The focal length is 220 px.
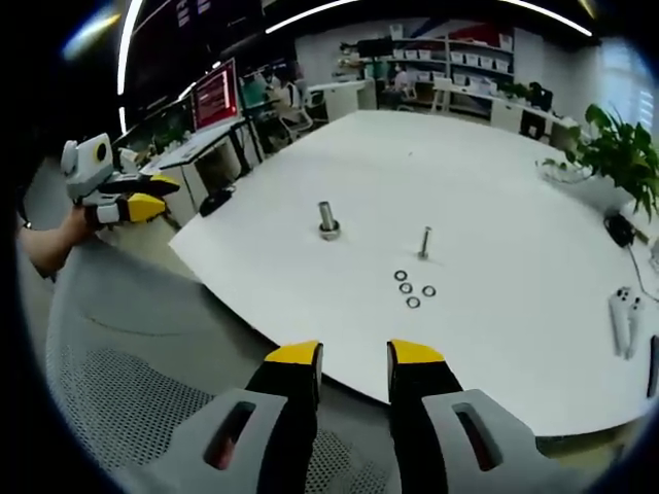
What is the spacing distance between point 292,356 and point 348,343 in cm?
18.4

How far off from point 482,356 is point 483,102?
17.456 feet

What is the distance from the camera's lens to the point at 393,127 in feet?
2.631

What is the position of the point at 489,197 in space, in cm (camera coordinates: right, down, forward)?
(32.5, -11.3, 41.1)

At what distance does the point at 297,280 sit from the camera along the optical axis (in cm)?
33.1

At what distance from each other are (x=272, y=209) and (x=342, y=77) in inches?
212.88

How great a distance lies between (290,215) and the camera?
1.484ft

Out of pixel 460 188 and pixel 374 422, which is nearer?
pixel 374 422

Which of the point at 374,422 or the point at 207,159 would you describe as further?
the point at 207,159

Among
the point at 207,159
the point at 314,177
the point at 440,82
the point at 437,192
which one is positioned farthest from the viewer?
the point at 440,82

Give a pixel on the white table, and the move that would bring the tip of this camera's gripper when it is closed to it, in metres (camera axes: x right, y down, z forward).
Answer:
(515, 340), offset (0.213, 0.069, 0.077)

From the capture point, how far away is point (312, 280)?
0.327 metres

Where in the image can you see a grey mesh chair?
[154, 412]

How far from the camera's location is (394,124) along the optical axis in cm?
83.6

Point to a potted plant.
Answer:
[618,154]

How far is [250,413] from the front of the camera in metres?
0.052

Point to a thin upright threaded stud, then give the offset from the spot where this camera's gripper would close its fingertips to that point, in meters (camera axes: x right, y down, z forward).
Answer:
(424, 242), offset (0.101, -0.061, 0.172)

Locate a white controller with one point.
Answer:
(623, 309)

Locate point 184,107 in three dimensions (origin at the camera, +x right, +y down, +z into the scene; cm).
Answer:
(-288.9, -248.3, 245.8)

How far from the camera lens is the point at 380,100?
3.632 meters

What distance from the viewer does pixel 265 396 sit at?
57 mm

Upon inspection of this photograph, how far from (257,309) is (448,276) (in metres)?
0.289
